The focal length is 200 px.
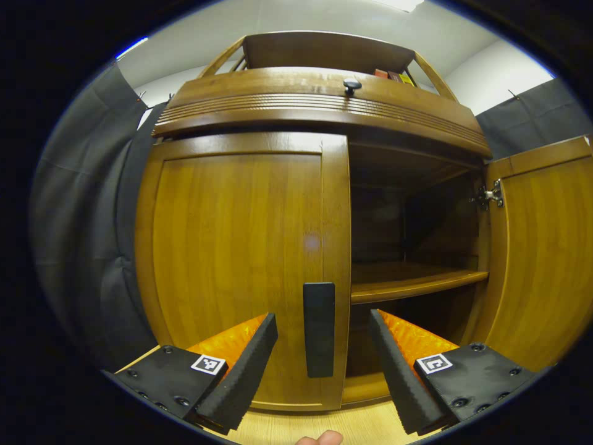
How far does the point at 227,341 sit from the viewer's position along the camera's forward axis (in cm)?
9.5

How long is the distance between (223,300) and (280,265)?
88mm

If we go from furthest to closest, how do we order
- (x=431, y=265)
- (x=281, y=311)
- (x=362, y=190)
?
1. (x=362, y=190)
2. (x=431, y=265)
3. (x=281, y=311)

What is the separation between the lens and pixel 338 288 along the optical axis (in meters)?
0.212

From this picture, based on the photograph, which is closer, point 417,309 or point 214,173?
point 214,173

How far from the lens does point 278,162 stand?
0.746 ft

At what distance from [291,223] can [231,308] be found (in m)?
0.137

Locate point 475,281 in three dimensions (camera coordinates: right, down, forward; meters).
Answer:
(0.300, 0.115, 0.217)

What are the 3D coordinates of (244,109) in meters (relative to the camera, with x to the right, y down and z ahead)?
(-0.076, -0.173, 0.221)

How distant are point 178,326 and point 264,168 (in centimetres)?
26.7

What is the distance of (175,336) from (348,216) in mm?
309

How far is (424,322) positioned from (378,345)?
0.465 meters

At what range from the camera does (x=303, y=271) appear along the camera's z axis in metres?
0.215

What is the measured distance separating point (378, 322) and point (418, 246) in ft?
1.516

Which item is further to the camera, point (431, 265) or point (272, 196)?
point (431, 265)

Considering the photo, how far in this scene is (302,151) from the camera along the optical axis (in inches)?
8.98

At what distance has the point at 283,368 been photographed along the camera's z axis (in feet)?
0.663

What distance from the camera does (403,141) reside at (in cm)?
23.2

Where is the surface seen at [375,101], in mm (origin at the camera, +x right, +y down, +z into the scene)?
(110, -208, 225)

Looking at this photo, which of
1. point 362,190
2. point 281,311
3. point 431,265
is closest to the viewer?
point 281,311

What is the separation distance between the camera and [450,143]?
0.214m

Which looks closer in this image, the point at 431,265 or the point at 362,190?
the point at 431,265

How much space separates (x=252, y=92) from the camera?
0.742 ft
